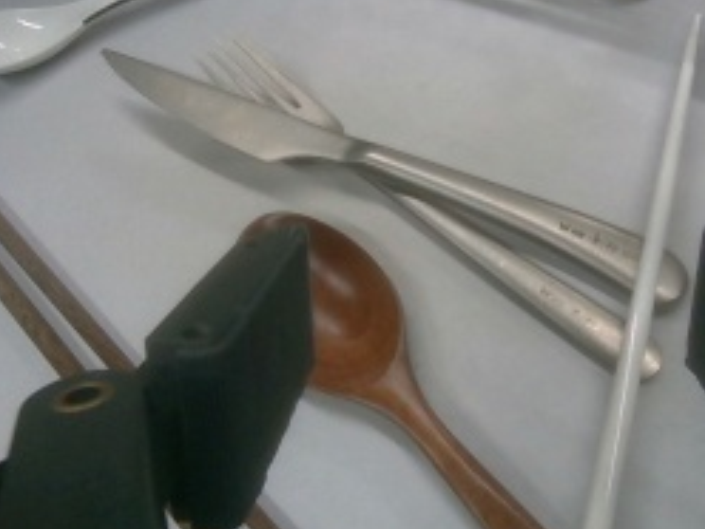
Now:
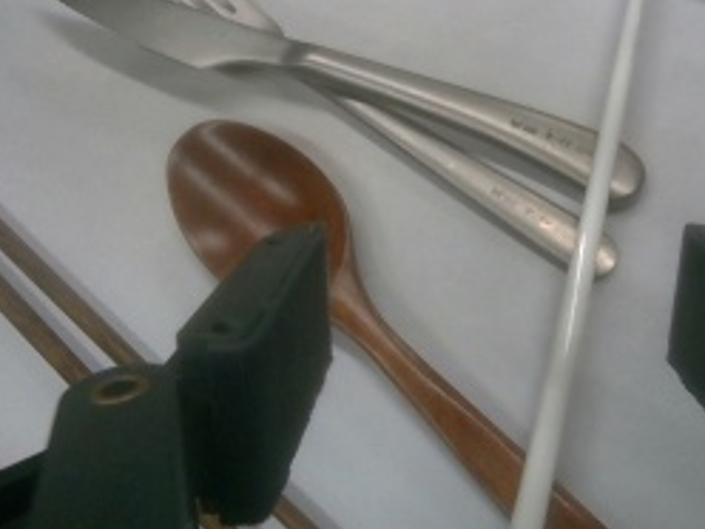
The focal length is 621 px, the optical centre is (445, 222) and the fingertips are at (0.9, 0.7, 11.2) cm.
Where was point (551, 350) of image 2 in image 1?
[598, 451]
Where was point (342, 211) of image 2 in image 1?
[396, 304]
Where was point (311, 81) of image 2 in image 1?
[370, 177]
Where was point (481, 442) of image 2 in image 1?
out of view
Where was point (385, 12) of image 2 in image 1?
[440, 114]
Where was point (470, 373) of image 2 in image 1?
[518, 472]
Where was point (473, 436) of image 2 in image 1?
out of view
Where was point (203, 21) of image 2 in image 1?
[271, 117]
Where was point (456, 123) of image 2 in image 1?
[507, 223]
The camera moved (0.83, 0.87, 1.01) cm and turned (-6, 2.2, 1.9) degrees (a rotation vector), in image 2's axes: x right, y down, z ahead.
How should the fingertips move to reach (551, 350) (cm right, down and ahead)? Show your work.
In image 1: (598, 451)
Lens distortion: small
Corrected for the turn = (598, 451) rotated by (6, -2.2, -1.9) degrees = (575, 373)
Shift in x = 575 - 551 = 24 px
Pixels from centre = 575 - 445 = 130 px
Depth = (focal length * move right - pixels from centre * move ahead) / shift = (621 * 0.83 - 130 * 1.01) / 24 = (515.43 - 131.3) / 24 = 384.13 / 24 = 16.0 cm
Right of the camera = (x - centre x) * depth / focal length = (551 - 445) * 16.0 / 621 = 2.7 cm
Down from the camera = (y - centre y) * depth / focal length = (350 - 222) * 16.0 / 621 = 3.3 cm
From the fingertips = (right, down, depth) - fingertips = (2.7, 3.3, 16.0) - (0.9, 0.7, 11.2) = (1.8, 2.6, 4.8) cm
Between the fingers? no
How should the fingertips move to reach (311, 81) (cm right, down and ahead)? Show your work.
In image 1: (370, 177)
Lens distortion: small
Corrected for the turn = (370, 177) rotated by (6, -2.2, -1.9) degrees = (342, 113)
Shift in y = 113 - 81 = 32 px
Pixels from centre = 113 - 222 = -109 px
Depth = (focal length * move down - pixels from centre * move ahead) / shift = (621 * 0.87 - (-109) * 1.01) / 32 = (540.27 - (-110.09)) / 32 = 650.36 / 32 = 20.3 cm
Right of the camera = (x - centre x) * depth / focal length = (311 - 445) * 20.3 / 621 = -4.4 cm
Down from the camera = (y - centre y) * depth / focal length = (81 - 222) * 20.3 / 621 = -4.6 cm
From the fingertips = (right, down, depth) - fingertips = (-4.4, -4.6, 20.3) - (0.9, 0.7, 11.2) = (-5.3, -5.3, 9.1) cm
Between the fingers? no
